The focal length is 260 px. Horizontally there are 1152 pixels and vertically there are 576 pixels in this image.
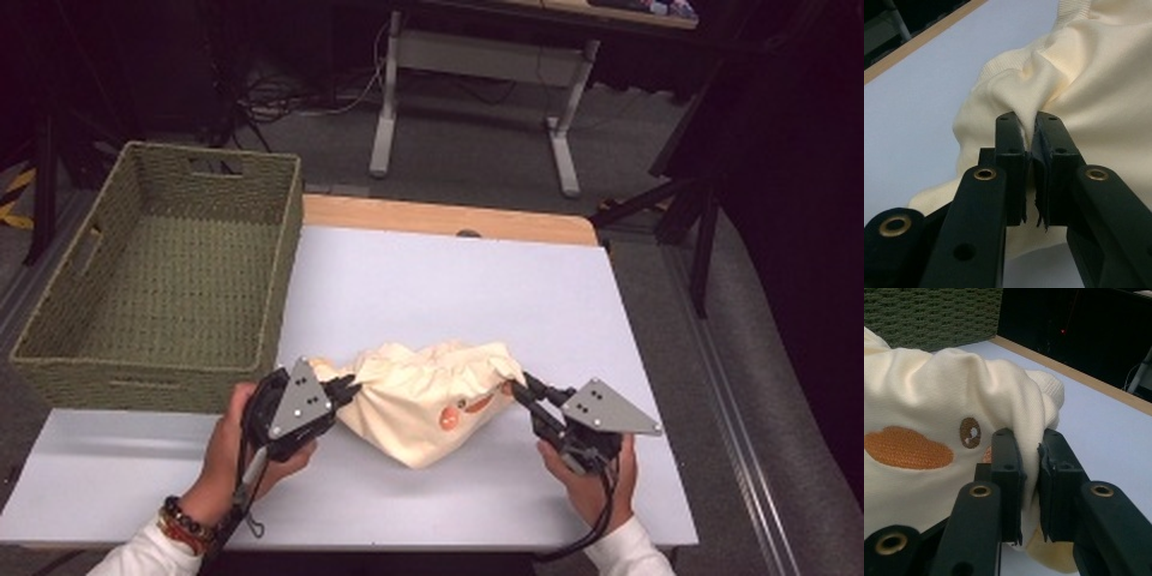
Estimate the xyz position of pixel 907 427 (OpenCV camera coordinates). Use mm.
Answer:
(-41, -2, 106)

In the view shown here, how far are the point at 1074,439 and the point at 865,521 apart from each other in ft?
0.787

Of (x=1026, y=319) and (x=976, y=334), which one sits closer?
(x=976, y=334)

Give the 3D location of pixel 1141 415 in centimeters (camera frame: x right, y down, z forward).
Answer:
(19.7, -2.4, 38.8)

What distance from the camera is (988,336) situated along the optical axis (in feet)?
1.711

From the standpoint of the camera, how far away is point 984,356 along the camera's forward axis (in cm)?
45.7

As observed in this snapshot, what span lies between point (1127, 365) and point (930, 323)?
5.013ft

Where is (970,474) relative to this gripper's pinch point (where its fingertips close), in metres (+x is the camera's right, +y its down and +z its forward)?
(-0.024, 0.013, 0.008)

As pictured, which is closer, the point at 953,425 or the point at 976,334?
the point at 953,425

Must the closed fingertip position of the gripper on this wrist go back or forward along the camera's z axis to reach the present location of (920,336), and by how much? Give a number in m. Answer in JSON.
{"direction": "forward", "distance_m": 0.286}

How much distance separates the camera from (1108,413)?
14.79 inches

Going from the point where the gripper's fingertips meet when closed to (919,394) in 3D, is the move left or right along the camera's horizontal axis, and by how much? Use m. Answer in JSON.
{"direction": "left", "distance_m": 0.040}

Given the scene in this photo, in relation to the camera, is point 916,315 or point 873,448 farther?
point 916,315

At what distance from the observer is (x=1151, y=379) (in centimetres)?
158.6

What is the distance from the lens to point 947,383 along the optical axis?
99 millimetres

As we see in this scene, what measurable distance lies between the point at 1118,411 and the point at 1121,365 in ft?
4.741

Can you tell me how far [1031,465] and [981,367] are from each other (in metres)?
0.042

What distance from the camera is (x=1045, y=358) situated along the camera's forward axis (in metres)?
0.562

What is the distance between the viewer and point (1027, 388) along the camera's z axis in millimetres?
109

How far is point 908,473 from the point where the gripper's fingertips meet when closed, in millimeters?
51

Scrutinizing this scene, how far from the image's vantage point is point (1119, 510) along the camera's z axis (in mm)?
61

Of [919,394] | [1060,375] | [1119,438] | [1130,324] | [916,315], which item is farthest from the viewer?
[1130,324]

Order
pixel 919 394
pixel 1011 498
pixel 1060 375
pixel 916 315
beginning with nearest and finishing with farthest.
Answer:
pixel 1011 498
pixel 919 394
pixel 916 315
pixel 1060 375

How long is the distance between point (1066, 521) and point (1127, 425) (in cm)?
31.8

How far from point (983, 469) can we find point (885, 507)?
6.4 cm

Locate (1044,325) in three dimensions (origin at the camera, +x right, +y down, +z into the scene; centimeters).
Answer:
(24.7, -72.1, 177.1)

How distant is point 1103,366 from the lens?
1751 mm
